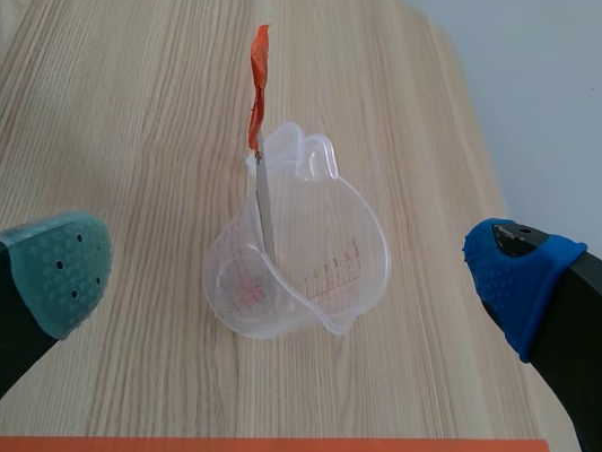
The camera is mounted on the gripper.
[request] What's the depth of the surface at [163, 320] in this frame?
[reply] 26.3 centimetres
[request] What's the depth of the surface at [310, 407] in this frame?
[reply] 29.1 centimetres
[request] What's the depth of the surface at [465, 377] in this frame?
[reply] 39.4 centimetres
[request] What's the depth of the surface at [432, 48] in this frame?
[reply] 70.6 centimetres
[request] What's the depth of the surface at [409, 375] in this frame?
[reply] 35.5 centimetres
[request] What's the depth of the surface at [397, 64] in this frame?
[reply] 59.9 centimetres
